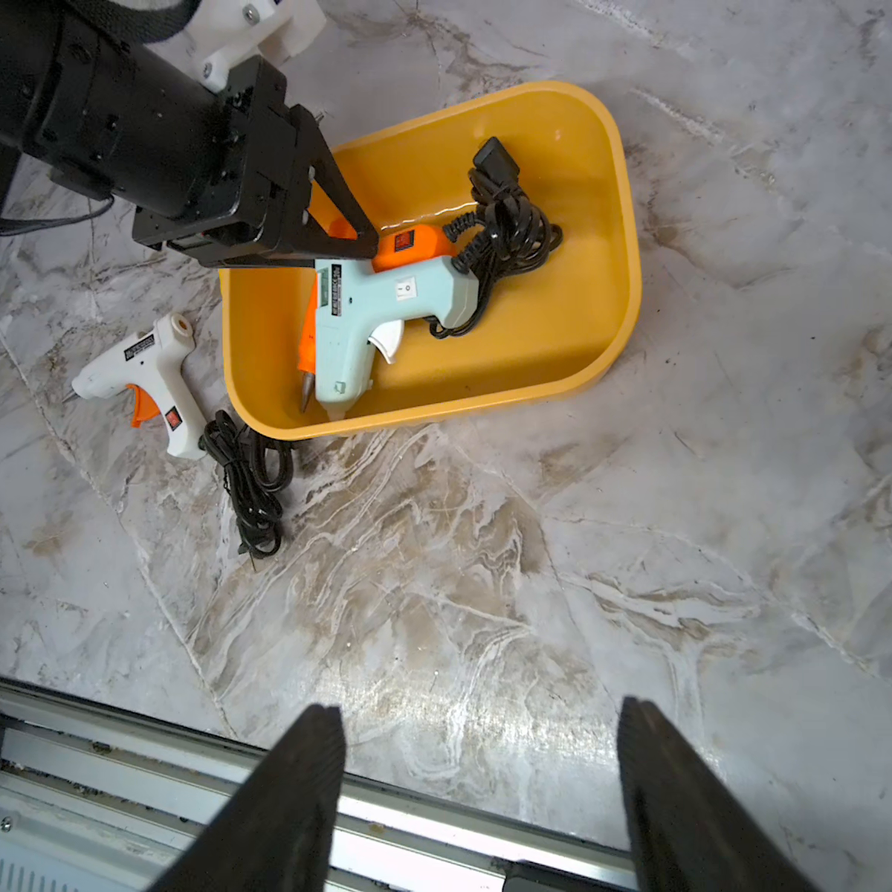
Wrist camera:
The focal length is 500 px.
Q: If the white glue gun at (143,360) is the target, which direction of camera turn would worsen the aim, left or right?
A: Right.
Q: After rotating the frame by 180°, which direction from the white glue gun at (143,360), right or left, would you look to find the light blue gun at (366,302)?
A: Left.
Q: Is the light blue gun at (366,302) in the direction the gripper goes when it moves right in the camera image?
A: No.
